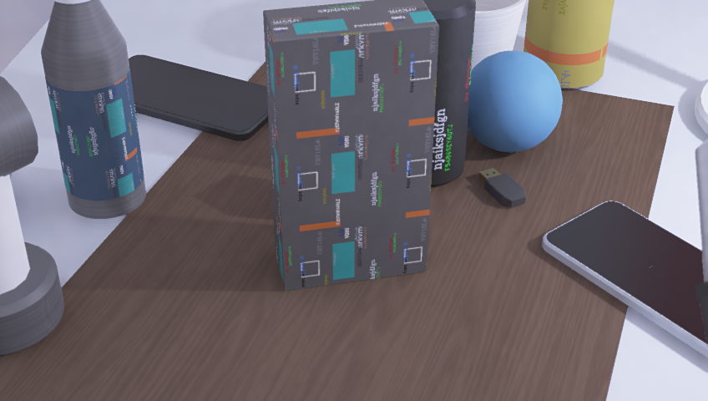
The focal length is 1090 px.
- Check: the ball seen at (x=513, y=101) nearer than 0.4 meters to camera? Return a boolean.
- False
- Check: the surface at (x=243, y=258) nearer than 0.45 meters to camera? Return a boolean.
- False
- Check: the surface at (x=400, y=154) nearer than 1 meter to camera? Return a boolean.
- True
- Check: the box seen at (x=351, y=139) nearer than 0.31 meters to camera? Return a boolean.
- False
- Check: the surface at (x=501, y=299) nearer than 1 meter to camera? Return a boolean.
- True
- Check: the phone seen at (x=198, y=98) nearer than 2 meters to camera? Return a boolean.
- True
